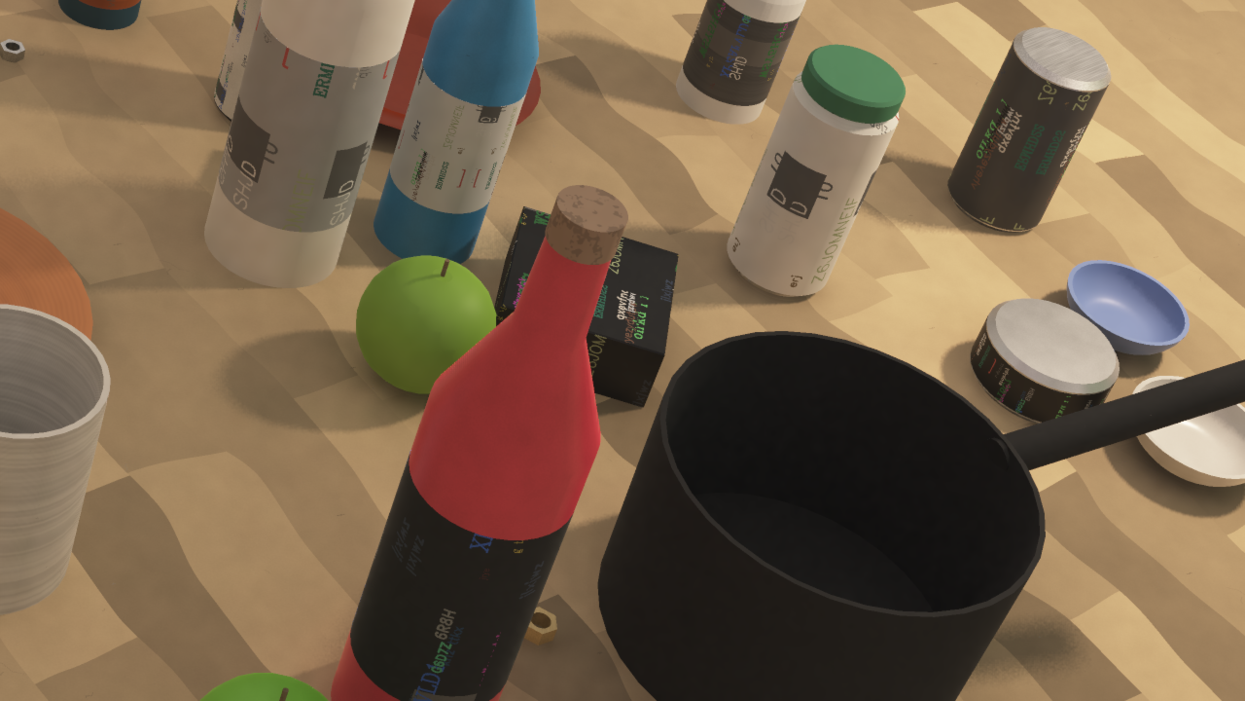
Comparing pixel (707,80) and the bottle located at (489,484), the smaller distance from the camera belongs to the bottle located at (489,484).
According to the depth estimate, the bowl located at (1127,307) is 5.5 ft from the camera.
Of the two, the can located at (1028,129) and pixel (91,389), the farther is the can located at (1028,129).
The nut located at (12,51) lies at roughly 5.0 ft from the camera.
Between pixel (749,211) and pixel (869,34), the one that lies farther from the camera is pixel (869,34).
